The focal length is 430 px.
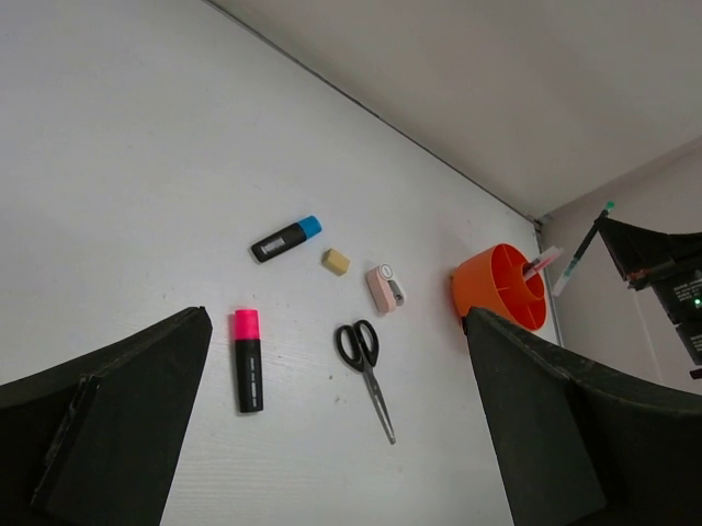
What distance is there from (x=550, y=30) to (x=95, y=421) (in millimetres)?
777

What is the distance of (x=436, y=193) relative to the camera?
0.811 metres

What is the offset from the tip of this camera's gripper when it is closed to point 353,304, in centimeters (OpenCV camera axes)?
(0.5, 3.0, 42.2)

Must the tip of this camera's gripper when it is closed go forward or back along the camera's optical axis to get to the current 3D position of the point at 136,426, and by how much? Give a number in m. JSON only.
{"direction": "back", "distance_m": 0.049}

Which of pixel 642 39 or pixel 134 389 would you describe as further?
pixel 642 39

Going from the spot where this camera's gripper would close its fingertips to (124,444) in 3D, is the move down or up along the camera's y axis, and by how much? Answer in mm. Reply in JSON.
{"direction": "down", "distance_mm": 23}

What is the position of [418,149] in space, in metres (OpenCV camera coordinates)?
(0.125, -0.232, 0.831)

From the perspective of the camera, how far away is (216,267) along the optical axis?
0.466m

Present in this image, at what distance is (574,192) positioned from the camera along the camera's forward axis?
0.977m

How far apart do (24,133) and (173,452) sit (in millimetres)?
414

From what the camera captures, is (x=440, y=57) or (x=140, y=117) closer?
(x=140, y=117)

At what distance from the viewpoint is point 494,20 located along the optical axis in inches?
25.30

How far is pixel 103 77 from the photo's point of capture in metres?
0.465

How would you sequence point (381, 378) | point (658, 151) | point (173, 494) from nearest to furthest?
point (173, 494)
point (381, 378)
point (658, 151)

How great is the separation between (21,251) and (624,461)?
43.7cm

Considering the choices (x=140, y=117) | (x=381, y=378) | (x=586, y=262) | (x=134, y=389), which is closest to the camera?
(x=134, y=389)

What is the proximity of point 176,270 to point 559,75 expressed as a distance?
0.685 meters

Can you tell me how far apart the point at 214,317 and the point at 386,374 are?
238 millimetres

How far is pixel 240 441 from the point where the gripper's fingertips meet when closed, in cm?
31.9

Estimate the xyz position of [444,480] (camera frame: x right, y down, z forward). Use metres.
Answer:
(0.118, 0.275, 0.555)

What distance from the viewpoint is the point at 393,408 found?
0.547m

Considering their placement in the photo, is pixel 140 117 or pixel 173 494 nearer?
pixel 173 494

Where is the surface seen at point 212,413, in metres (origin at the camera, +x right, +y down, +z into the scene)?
(-0.135, 0.137, 0.405)

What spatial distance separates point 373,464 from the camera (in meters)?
0.497

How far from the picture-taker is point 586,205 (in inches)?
40.23

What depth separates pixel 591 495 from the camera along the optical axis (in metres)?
0.073

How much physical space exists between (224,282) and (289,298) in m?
0.081
